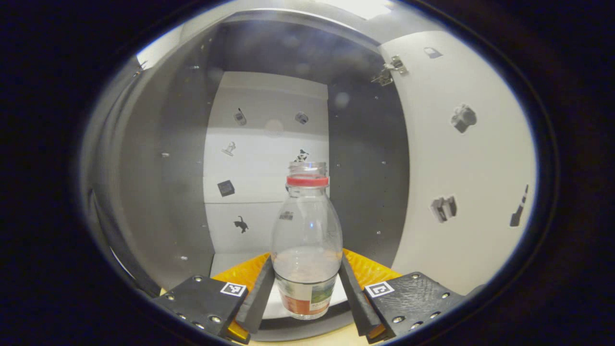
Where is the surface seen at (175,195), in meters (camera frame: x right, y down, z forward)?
(-0.197, 0.033, 0.166)

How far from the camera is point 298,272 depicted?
0.097 metres

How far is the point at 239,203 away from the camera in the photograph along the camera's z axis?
364 mm

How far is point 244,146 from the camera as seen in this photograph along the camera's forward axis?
0.381 metres

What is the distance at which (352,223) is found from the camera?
1.152 ft

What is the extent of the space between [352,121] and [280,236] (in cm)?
36.6

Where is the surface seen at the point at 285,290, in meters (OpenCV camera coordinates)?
(-0.020, 0.125, 0.108)

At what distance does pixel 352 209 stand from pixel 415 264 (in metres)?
0.219

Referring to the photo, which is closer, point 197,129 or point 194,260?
point 194,260

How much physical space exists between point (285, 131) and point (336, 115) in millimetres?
167

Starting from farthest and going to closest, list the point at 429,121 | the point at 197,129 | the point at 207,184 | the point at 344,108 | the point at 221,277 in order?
the point at 344,108 > the point at 207,184 > the point at 197,129 > the point at 429,121 > the point at 221,277

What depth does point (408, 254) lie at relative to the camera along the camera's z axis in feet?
0.606

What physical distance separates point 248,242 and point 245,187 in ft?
0.587

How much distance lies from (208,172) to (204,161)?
3.6 centimetres

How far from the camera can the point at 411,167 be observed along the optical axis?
21.4 cm

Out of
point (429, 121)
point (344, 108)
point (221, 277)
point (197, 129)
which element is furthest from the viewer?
point (344, 108)

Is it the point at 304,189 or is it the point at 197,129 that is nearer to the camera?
the point at 304,189

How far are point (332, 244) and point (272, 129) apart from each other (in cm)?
39.1

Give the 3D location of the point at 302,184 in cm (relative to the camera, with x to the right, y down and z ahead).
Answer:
(-0.2, 0.6, 10.4)

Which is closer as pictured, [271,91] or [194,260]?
[194,260]

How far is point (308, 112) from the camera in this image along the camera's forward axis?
0.459 meters

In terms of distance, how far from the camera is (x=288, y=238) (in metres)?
0.102

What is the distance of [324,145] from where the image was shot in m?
0.472
